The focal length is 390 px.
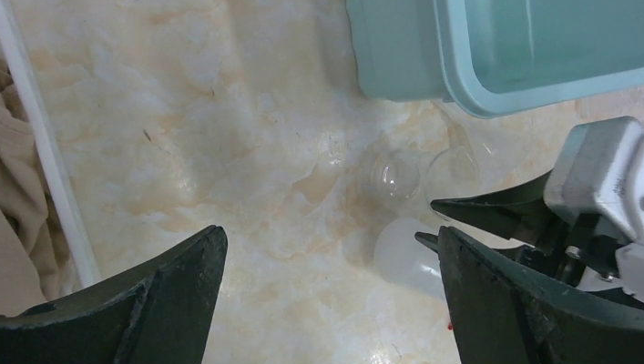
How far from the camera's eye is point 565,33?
34.4cm

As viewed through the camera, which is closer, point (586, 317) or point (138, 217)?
point (586, 317)

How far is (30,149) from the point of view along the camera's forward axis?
18.1 cm

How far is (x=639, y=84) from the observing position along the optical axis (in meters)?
0.275

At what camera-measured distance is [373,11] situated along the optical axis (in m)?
0.292

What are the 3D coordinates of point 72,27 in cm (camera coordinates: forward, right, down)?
(25.5, -16.1, -9.9)

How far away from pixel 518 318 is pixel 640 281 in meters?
0.081

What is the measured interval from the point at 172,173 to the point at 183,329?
0.197m

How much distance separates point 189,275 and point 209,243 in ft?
0.061

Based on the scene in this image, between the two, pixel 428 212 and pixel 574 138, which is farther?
pixel 428 212

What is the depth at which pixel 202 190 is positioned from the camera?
296 millimetres

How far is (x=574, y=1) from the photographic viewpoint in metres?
0.332

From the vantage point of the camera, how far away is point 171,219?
0.288 metres

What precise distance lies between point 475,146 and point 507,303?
1.128 feet

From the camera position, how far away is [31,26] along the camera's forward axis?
24.6cm

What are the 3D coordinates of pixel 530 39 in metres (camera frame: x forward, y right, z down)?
(0.370, 0.199, -0.136)

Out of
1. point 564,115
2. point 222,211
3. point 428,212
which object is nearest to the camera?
point 222,211

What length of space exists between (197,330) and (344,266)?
24.1cm

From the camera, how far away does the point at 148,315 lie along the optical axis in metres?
0.089

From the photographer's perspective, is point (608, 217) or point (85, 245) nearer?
point (608, 217)

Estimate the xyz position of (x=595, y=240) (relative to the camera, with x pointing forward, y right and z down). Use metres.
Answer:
(0.144, 0.103, 0.022)

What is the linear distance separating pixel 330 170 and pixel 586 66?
9.24 inches

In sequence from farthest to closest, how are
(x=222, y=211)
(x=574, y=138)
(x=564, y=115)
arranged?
(x=564, y=115), (x=222, y=211), (x=574, y=138)
